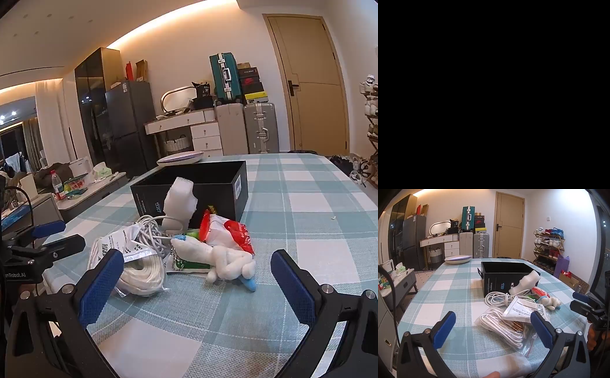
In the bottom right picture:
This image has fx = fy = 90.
Q1. Tell me if the open black box seen at (508, 270) is nearer to the camera than 20 centimetres. Reply YES or NO.
A1. NO

Q2. What's the camera's distance to the flat white packet seen at (523, 309)? No need to be exact. Write numbers in words.
A2. sixteen centimetres

Q3. How much greater is the camera distance to pixel (522, 222) than to pixel (565, 249)? No need to be exact. Write numbers in words.
A3. ninety-nine centimetres

Q4. How much distance separates the camera from the table seen at (439, 290)? No need to be exact. Write numbers in words.
A4. twenty-six centimetres

Q5. nearer the camera? pixel (492, 234) or pixel (512, 248)
A5. pixel (492, 234)

Q6. depth of pixel (439, 231)
No need to be exact. Write numbers in words.
A6. one hundred sixty-seven centimetres

Q7. Pixel (492, 234) vs pixel (460, 230), which is nearer the lens?
A7. pixel (460, 230)

